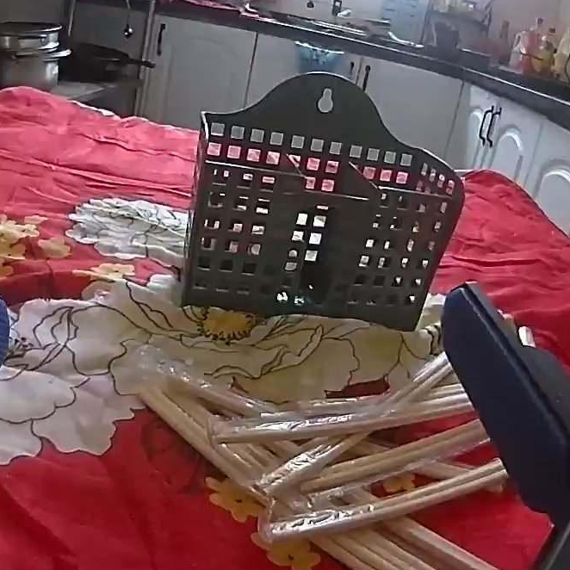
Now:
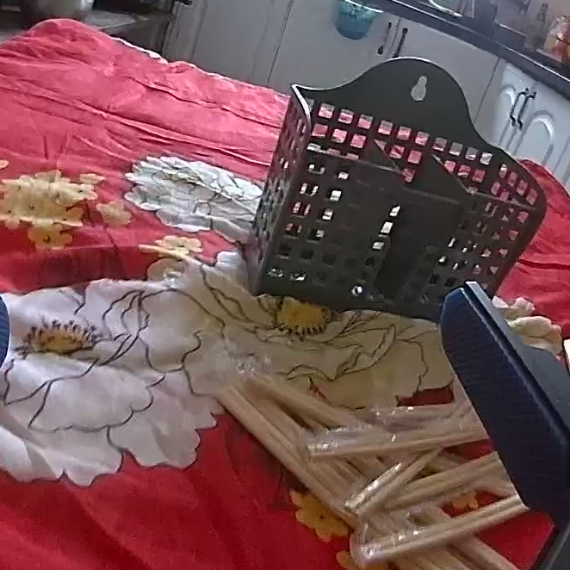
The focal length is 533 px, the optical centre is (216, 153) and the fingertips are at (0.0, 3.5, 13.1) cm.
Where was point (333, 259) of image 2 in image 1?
[253, 268]
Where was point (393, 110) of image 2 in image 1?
[303, 125]
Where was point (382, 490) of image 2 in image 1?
[296, 470]
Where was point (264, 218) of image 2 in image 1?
[188, 238]
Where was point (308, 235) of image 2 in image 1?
[224, 247]
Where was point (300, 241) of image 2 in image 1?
[217, 253]
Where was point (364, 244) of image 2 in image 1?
[281, 250]
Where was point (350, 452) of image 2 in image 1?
[260, 435]
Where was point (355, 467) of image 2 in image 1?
[271, 451]
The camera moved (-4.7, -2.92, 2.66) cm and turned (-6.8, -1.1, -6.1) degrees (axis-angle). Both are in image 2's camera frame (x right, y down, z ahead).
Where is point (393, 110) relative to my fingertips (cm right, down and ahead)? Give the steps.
In image 1: (303, 125)
Lens distortion: too large to triangulate
Depth ≈ 35.0 cm
Right of the camera ≈ 12.1 cm
Down from the camera ≈ -2.9 cm
Offset = (right, down, depth) - fingertips = (12.1, -2.9, 35.0) - (0.0, 3.5, 13.1) = (12.1, -6.4, 21.9) cm
Between the fingers? no
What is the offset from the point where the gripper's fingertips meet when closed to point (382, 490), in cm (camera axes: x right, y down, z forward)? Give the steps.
In image 1: (296, 470)
Lens distortion: too large to triangulate
Depth ≈ 18.8 cm
Right of the camera ≈ 7.2 cm
Down from the camera ≈ 14.6 cm
Offset = (right, down, depth) - fingertips = (7.2, 14.6, 18.8) - (0.0, 3.5, 13.1) = (7.2, 11.1, 5.7) cm
Between the fingers? no
